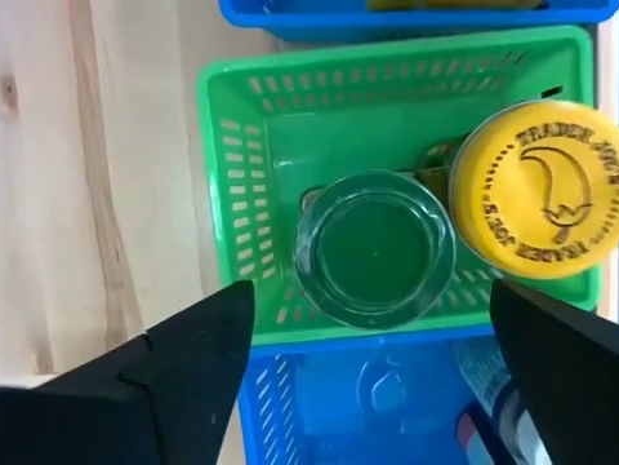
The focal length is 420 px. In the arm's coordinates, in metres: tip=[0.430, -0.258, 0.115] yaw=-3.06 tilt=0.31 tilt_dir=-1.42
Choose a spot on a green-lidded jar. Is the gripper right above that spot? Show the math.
Green-lidded jar: pixel (373, 248)
Where the gripper would land: (382, 296)
Error right in the image: about -0.002 m
Error up in the image: about 0.013 m
Image right, in the arm's axes = (cos(yaw), sin(yaw)) = (cos(-3.06), sin(-3.06)) = (-0.997, -0.082)
Image up, in the arm's axes = (-sin(yaw), cos(yaw)) = (0.082, -0.997)
Move = error right * image right + error up * image up = -0.002 * (-0.997, -0.082) + 0.013 * (0.082, -0.997) = (0.003, -0.013) m
Target = tip + move = (0.430, -0.258) + (0.003, -0.013) = (0.433, -0.271) m
Length of the move = sqrt(0.003^2 + (-0.013)^2) = 0.013 m
Lined up (within 0.02 m)? 0.013 < 0.02, so yes
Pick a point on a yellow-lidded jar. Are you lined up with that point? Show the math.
Yellow-lidded jar: pixel (547, 190)
Where the gripper would land: (382, 296)
Error right in the image: about 0.045 m
Error up in the image: about 0.029 m
Image right, in the arm's axes = (cos(yaw), sin(yaw)) = (cos(-3.06), sin(-3.06)) = (-0.997, -0.082)
Image up, in the arm's axes = (-sin(yaw), cos(yaw)) = (0.082, -0.997)
Move = error right * image right + error up * image up = 0.045 * (-0.997, -0.082) + 0.029 * (0.082, -0.997) = (-0.042, -0.033) m
Target = tip + move = (0.430, -0.258) + (-0.042, -0.033) = (0.388, -0.291) m
Length of the move = sqrt((-0.042)^2 + (-0.033)^2) = 0.053 m
Lined up (within 0.02 m)? 0.053 >= 0.02, so no
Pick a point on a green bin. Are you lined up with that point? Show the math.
Green bin: pixel (232, 154)
Where the gripper would land: (382, 296)
Error right in the image: about -0.058 m
Error up in the image: about 0.046 m
Image right, in the arm's axes = (cos(yaw), sin(yaw)) = (cos(-3.06), sin(-3.06)) = (-0.997, -0.082)
Image up, in the arm's axes = (-sin(yaw), cos(yaw)) = (0.082, -0.997)
Move = error right * image right + error up * image up = -0.058 * (-0.997, -0.082) + 0.046 * (0.082, -0.997) = (0.062, -0.041) m
Target = tip + move = (0.430, -0.258) + (0.062, -0.041) = (0.492, -0.299) m
Length of the move = sqrt(0.062^2 + (-0.041)^2) = 0.074 m
Lined up (within 0.02 m)? 0.074 >= 0.02, so no
